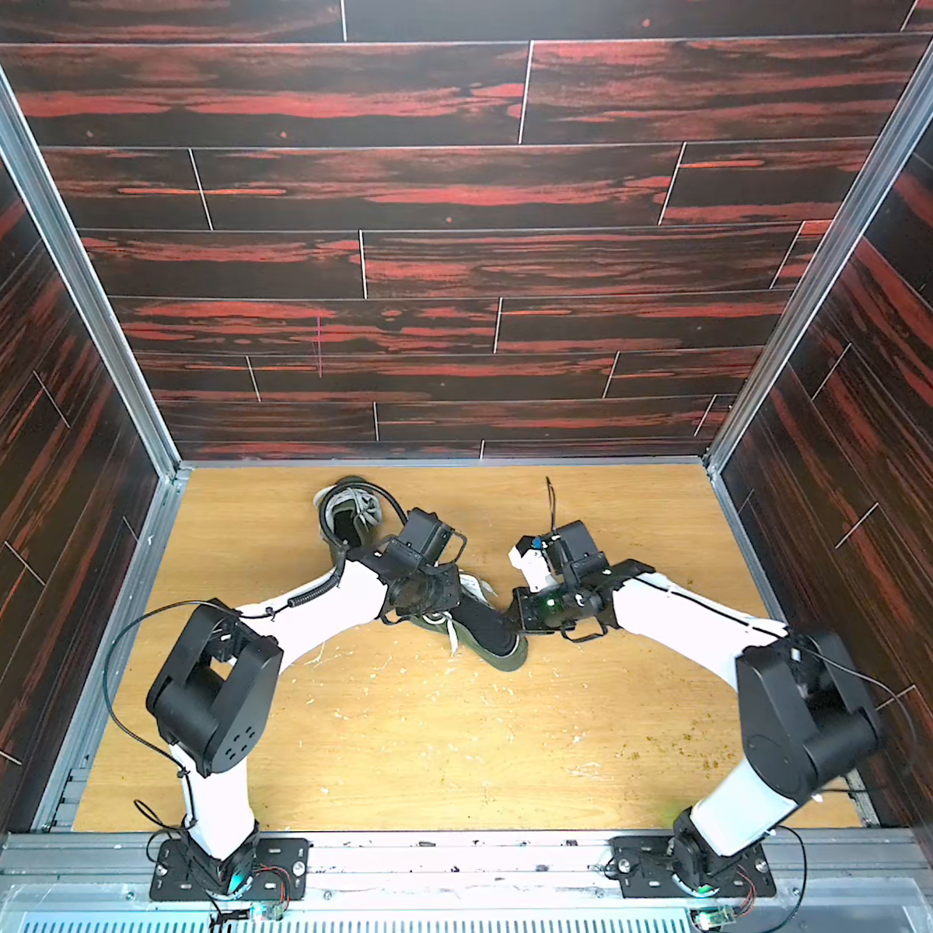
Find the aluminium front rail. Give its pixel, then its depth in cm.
(567, 868), 76.5 cm
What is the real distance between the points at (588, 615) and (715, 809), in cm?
24.2
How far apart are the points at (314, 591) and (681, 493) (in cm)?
89.8
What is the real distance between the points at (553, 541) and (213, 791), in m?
0.49
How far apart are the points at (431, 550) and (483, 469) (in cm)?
53.7
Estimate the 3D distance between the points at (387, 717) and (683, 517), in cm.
70.0
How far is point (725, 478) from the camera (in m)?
1.25
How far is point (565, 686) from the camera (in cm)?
91.4
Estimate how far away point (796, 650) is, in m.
0.51
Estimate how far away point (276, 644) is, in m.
0.50
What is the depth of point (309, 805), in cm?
80.8
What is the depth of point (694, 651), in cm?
56.0
